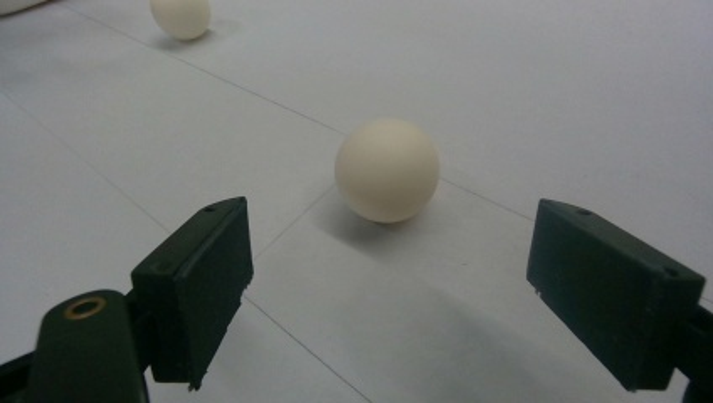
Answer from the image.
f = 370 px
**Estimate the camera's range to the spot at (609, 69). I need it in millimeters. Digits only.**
216

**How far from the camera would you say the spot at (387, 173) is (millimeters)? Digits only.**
123

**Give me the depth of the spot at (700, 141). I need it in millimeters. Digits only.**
172

